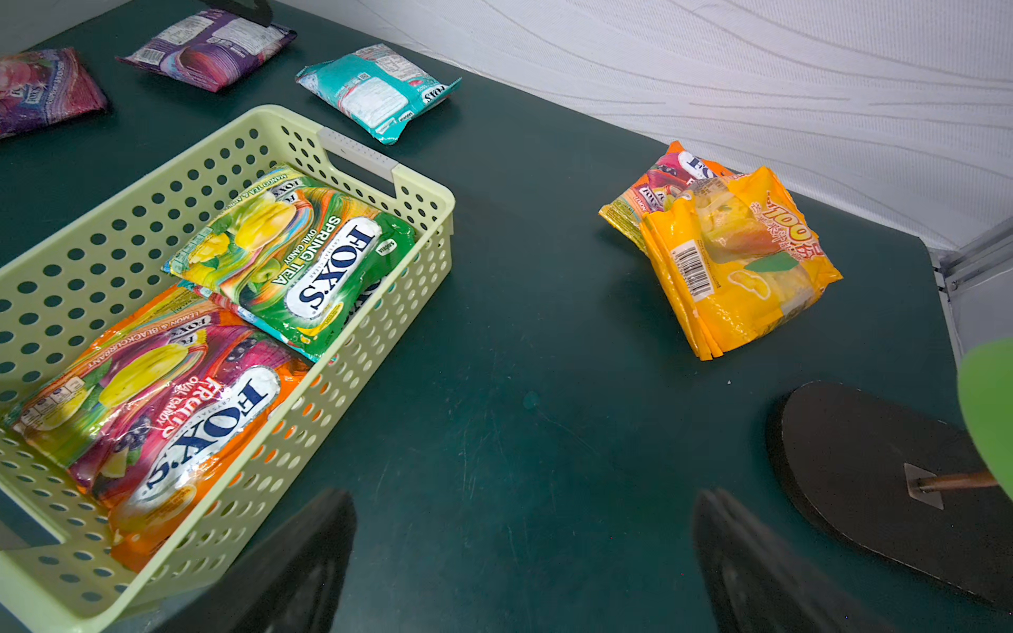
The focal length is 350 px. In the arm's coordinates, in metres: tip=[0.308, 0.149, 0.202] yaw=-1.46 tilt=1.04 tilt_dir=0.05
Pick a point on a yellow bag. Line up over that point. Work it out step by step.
Yellow bag: at (744, 269)
Going straight down, the gripper lands at: (489, 539)
Offset right in the picture ≈ 0.213 m
Offset up in the picture ≈ 0.194 m
Picture right, in the arm's axes = (cos(yaw), sin(yaw)) = (cos(-1.46), sin(-1.46)) = (0.111, -0.994)
Picture up, in the arm's axes = (-sin(yaw), cos(yaw)) = (0.994, 0.111)
Move = offset right · picture right + offset up · picture up = 0.213 · (0.111, -0.994) + 0.194 · (0.994, 0.111) = (0.216, -0.190) m
Goal = tip + move = (0.308, 0.149) + (0.216, -0.190) = (0.524, -0.041) m
Length of the move = √(0.216² + (-0.190)²) = 0.288 m
Lined up to begin with (within 0.02 m)? 0.288 ≥ 0.02, so no
